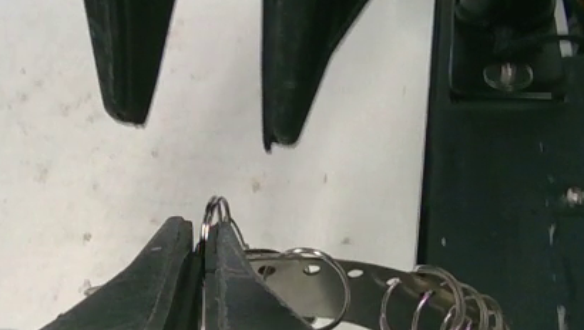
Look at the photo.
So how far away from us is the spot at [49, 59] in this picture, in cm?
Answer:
52.3
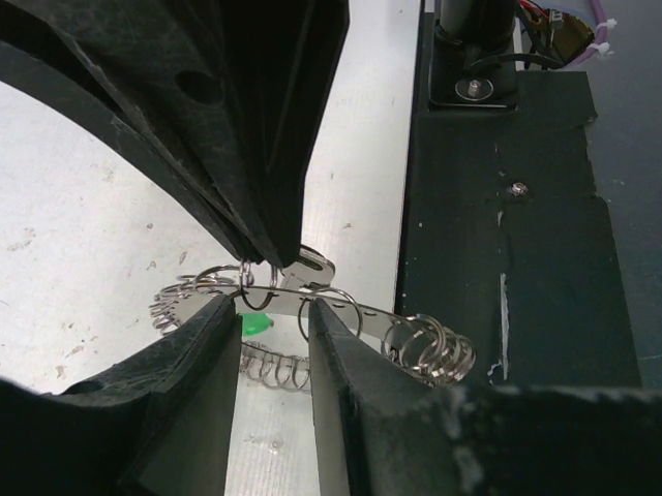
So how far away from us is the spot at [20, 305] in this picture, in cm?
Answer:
31.3
